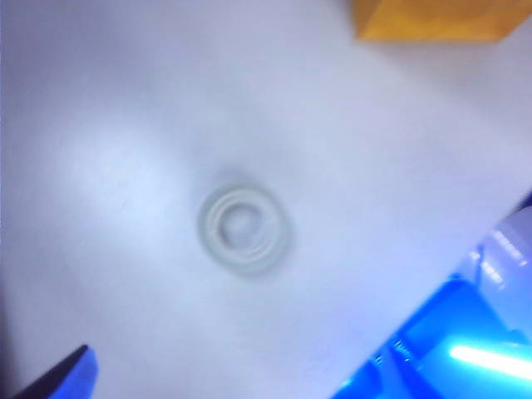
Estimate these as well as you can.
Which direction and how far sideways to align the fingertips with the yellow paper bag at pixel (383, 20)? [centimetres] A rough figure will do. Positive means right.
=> 7
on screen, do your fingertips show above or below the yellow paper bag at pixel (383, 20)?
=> below
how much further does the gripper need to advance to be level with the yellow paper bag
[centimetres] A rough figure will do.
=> 17
